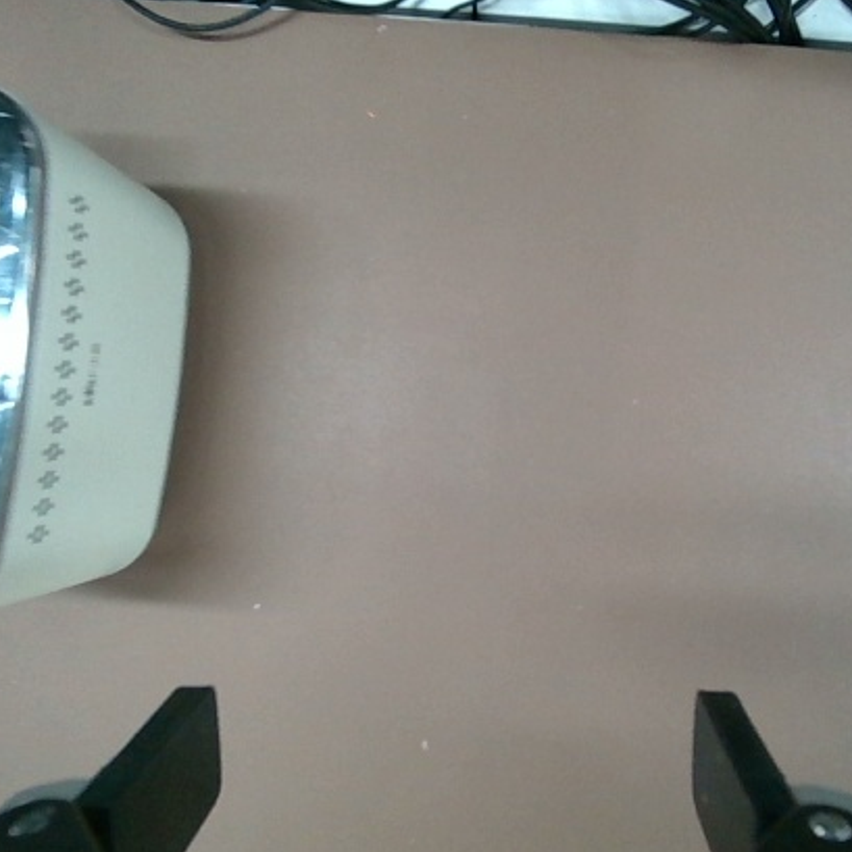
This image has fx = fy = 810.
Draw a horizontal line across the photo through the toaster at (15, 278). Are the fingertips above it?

no

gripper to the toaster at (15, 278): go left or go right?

left

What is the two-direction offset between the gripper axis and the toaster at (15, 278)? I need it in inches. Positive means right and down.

[-8.1, -4.5]

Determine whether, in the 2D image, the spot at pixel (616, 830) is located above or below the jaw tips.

below

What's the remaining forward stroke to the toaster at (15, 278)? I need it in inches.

7.8

